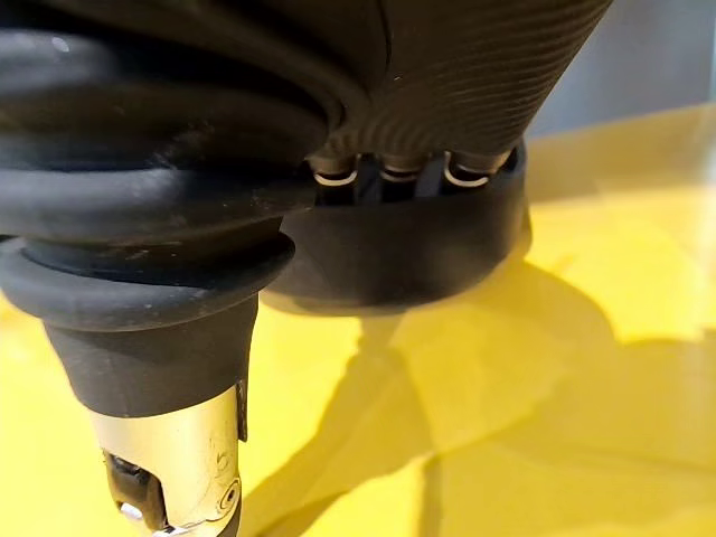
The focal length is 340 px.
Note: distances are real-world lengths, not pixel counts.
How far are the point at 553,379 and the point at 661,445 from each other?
2.9cm

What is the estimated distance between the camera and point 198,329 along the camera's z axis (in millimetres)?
60

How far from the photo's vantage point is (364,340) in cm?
14.2

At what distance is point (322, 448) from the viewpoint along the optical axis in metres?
0.112

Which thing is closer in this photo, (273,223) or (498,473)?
(273,223)

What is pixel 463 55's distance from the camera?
0.060 meters

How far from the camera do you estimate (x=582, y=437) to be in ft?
0.306

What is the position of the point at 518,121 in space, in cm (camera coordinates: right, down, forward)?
(4.0, -3.9, 8.1)

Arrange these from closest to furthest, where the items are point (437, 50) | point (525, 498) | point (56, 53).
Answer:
point (56, 53) < point (437, 50) < point (525, 498)

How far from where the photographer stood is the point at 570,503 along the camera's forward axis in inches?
3.25

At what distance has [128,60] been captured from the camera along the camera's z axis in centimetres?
4.0

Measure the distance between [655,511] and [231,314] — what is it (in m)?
0.104

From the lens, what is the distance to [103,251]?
0.051 m

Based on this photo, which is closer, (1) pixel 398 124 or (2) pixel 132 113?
(2) pixel 132 113

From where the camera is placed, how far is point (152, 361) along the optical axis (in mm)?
60

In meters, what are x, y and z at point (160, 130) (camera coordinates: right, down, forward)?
(-0.025, -0.021, 0.045)

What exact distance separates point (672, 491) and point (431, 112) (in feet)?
0.344

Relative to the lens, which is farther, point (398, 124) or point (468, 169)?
point (468, 169)

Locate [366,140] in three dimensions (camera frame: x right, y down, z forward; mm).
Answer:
(4, -35, 82)

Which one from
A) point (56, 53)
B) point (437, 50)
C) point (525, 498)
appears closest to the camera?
point (56, 53)

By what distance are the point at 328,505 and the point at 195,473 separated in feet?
0.143

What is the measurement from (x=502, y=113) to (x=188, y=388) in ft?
0.294

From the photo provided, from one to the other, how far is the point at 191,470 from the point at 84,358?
3.3 centimetres
